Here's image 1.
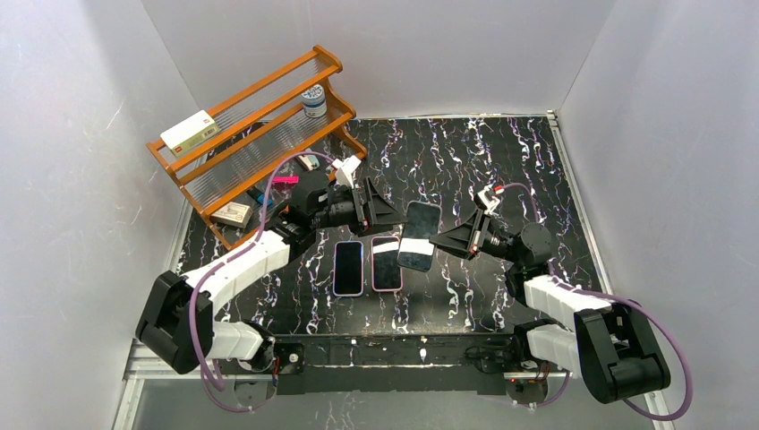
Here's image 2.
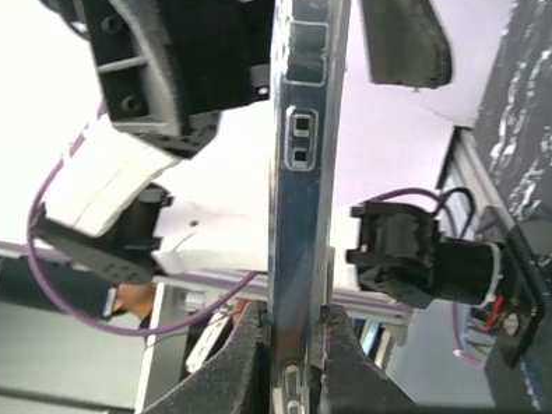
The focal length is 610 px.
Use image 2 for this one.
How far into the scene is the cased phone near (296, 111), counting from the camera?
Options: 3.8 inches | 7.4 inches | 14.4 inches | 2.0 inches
3.8 inches
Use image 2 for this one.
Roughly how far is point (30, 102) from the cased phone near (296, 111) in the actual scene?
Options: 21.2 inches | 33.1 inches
33.1 inches
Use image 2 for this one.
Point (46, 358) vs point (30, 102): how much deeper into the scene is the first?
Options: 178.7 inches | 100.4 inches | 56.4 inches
100.4 inches
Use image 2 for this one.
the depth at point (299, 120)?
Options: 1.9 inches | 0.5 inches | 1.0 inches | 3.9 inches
3.9 inches
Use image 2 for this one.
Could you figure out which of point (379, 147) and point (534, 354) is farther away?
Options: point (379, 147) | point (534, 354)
point (379, 147)
